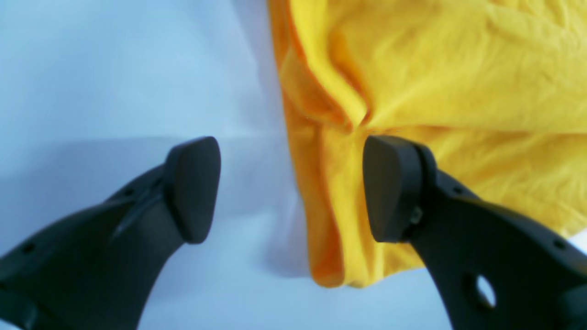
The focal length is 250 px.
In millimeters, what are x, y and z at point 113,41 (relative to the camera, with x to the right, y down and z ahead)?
(-84, -57, 112)

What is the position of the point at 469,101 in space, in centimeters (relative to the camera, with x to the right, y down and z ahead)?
(10.5, -4.1, 15.2)

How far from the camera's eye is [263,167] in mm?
135

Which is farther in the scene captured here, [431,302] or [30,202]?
[431,302]

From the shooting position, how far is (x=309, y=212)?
0.143 m

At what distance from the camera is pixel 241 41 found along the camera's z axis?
0.400 ft

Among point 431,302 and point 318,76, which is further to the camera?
point 431,302

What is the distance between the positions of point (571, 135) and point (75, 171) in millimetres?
300

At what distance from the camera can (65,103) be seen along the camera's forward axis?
0.111 metres

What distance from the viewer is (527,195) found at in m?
0.153

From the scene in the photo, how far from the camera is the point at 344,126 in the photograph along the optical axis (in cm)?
12.5

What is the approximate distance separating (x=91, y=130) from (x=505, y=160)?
0.225 metres

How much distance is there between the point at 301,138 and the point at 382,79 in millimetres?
52

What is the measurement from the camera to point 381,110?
12.7cm

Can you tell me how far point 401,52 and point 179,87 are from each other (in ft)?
0.387

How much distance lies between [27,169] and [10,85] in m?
0.038

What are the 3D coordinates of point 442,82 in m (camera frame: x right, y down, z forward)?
(0.085, -0.050, 0.146)

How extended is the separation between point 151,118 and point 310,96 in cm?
7.9

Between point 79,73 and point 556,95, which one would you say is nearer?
point 79,73

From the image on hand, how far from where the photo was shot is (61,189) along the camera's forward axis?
4.60 inches

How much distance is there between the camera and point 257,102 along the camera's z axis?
12.8 cm
